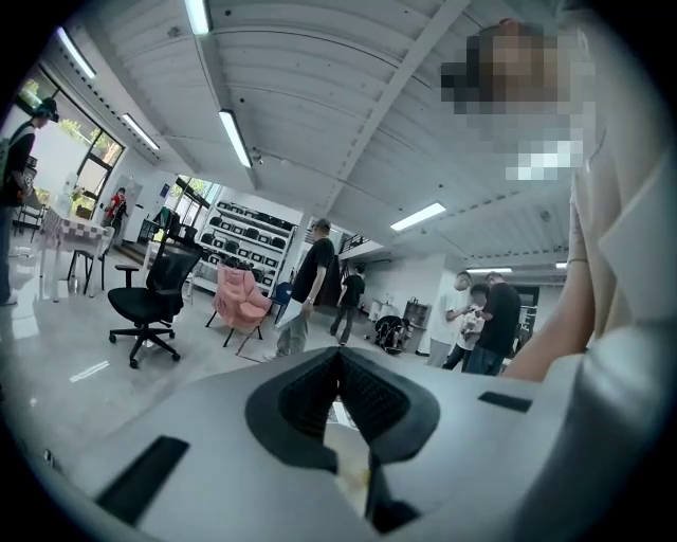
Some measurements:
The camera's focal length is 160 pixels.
Along the viewing direction, how far away is point (x=418, y=234)? No need to be exact. Write numbers in words.
three hundred forty-eight centimetres
Range to point (x=377, y=216)? No need to be exact. Write numbers in words.
three hundred forty-nine centimetres
Work out which of point (x=298, y=152) and point (x=222, y=182) is closer to the camera.
point (x=298, y=152)
Depth to point (x=419, y=223), please. No need to be exact. Write numbers in words.
three hundred ten centimetres
